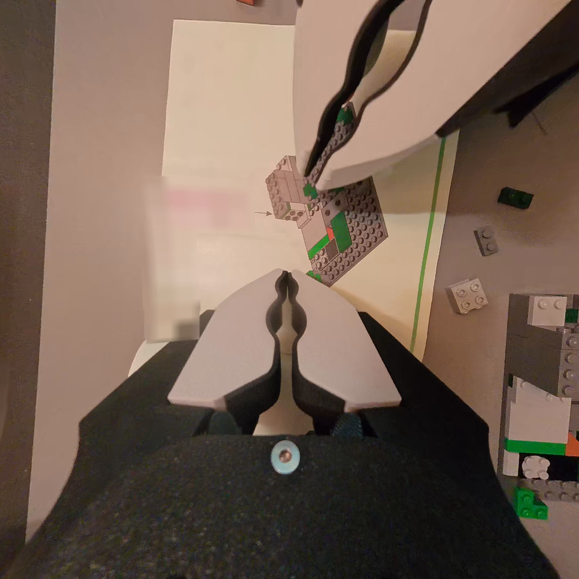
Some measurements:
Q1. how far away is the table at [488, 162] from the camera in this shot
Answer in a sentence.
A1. In this image, the depth of the table at [488, 162] is roughly 143 millimeters.

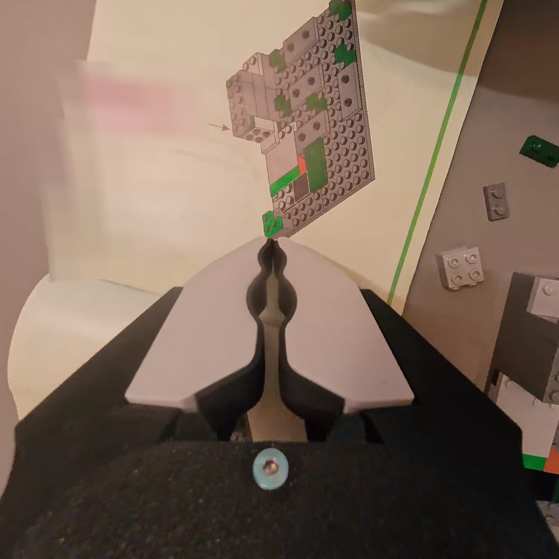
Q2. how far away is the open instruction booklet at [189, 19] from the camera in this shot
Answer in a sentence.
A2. In this image, the depth of the open instruction booklet at [189, 19] is roughly 132 millimeters.

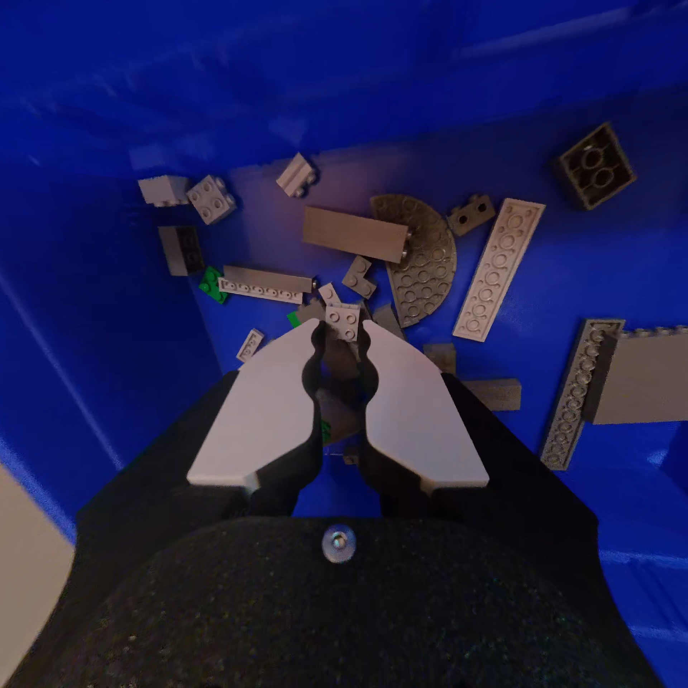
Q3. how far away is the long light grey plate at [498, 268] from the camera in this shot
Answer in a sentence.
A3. In this image, the depth of the long light grey plate at [498, 268] is roughly 132 millimeters.

